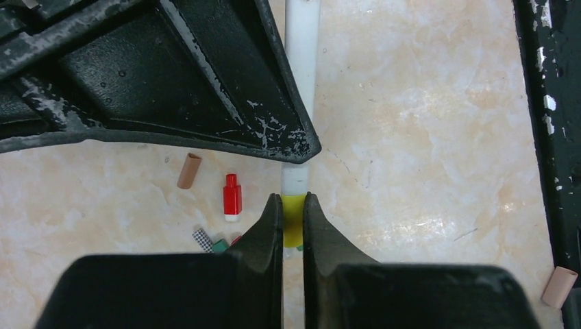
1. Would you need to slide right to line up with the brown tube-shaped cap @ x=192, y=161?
No
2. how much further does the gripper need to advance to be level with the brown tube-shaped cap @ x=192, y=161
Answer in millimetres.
About 83 mm.
